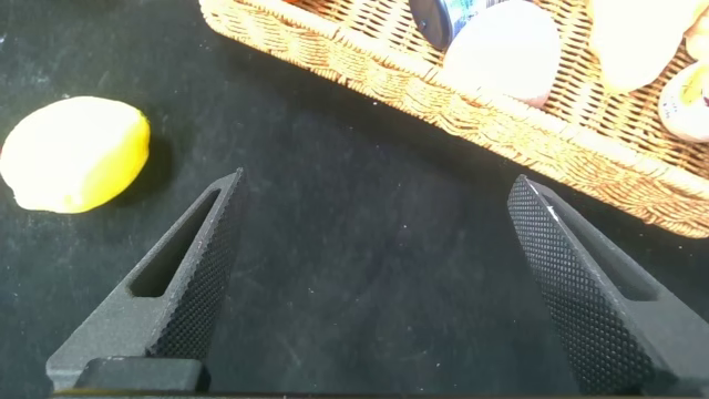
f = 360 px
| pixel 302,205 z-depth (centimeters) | 25.2 |
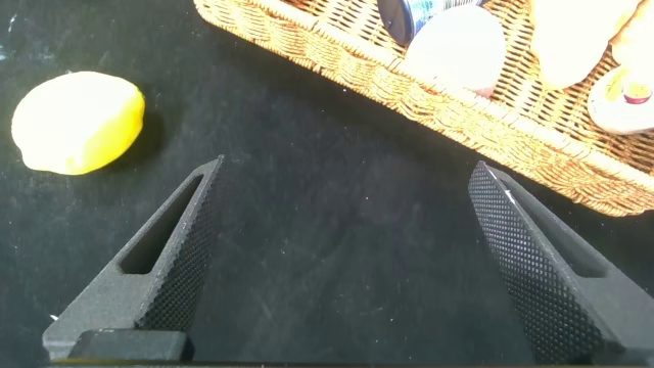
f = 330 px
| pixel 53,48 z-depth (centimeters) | 28.7 |
